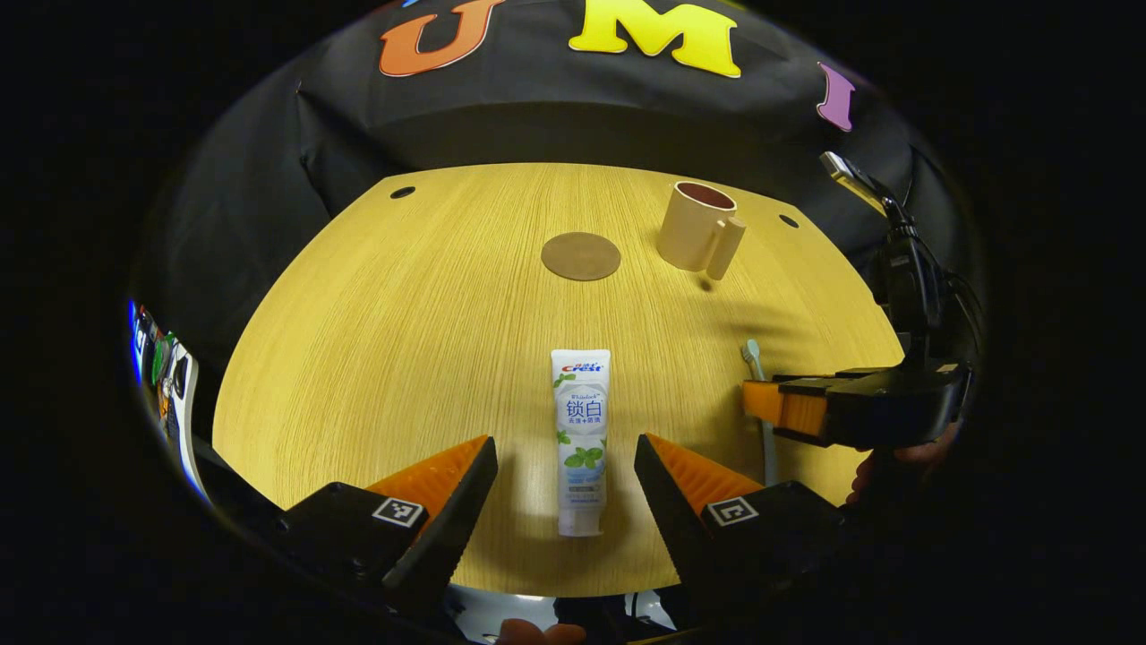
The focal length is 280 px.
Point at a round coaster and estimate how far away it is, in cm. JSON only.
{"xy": [581, 256], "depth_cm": 30.6}
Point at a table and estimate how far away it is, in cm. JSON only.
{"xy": [375, 357], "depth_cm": 20.5}
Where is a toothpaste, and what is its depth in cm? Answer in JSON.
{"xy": [581, 442], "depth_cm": 16.4}
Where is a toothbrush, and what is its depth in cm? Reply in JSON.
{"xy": [769, 457], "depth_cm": 16.7}
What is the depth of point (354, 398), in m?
0.178
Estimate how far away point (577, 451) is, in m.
0.160
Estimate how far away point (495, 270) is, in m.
0.284
